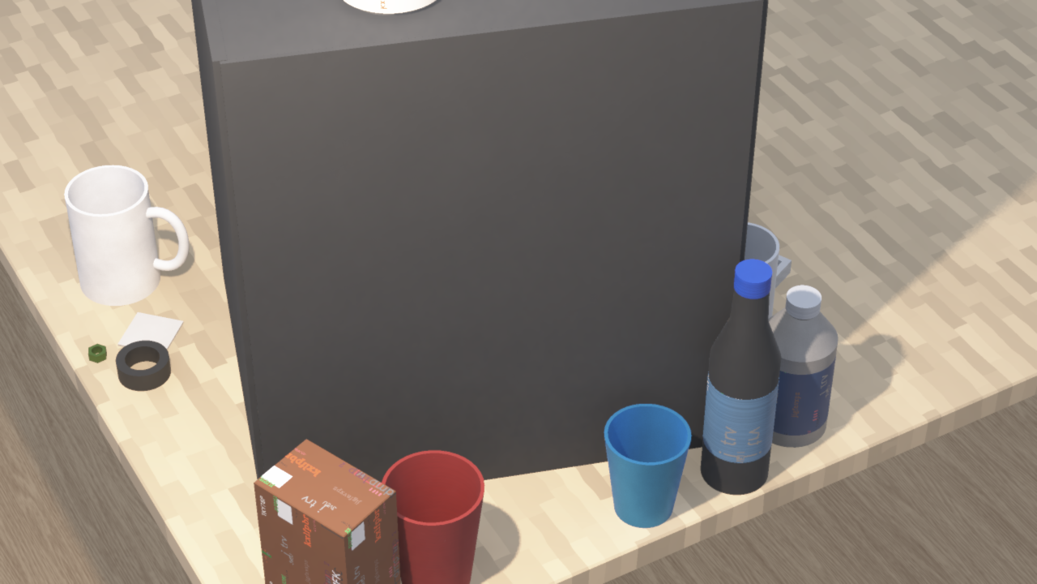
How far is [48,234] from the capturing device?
212.9 cm

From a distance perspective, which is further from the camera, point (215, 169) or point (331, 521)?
point (215, 169)

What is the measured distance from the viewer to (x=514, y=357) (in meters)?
1.785

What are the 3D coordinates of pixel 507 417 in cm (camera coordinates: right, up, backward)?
(-0.9, -10.7, -182.9)

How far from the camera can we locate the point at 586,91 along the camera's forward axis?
1620mm

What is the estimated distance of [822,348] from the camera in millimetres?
1840

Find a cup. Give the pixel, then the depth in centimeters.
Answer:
(437, 500), 177.4 centimeters

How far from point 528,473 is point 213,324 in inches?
14.08

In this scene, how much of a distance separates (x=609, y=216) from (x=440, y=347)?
18.2 centimetres

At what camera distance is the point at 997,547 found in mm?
2989

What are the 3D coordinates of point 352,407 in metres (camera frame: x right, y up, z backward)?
(-0.139, -0.097, -1.783)

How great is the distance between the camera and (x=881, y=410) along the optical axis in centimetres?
194.1

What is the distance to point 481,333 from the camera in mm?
1760

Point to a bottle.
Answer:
(803,368)

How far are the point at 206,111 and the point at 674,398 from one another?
19.03 inches

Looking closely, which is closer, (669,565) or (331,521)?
(331,521)

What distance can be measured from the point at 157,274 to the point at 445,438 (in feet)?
1.303

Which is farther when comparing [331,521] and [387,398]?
[387,398]

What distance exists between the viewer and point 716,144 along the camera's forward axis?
1682 mm
